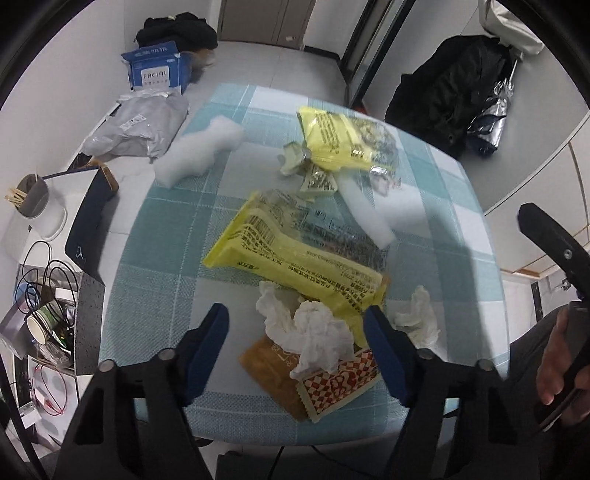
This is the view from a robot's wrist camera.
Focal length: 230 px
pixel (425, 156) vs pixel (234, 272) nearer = pixel (234, 272)
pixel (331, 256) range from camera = 6.0 inches
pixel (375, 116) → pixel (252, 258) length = 42.4 inches
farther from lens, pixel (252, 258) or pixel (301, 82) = pixel (301, 82)
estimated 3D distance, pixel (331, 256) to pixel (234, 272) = 2.6 inches
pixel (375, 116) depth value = 34.9 inches
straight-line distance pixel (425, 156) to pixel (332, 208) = 8.7 inches
